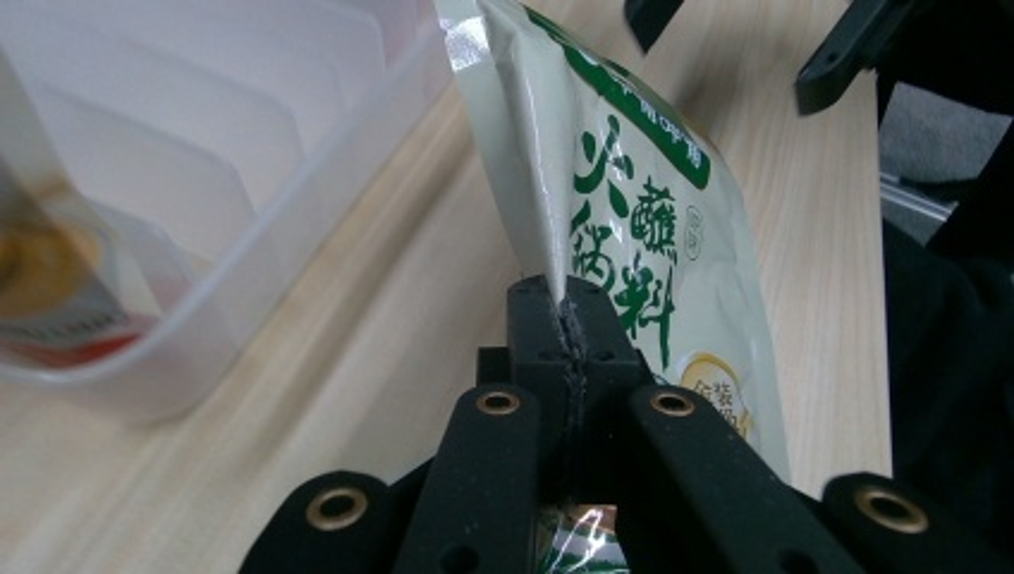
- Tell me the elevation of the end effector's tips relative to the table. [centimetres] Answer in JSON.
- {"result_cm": 6.9}
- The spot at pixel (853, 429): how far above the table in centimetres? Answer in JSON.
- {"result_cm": 0.0}
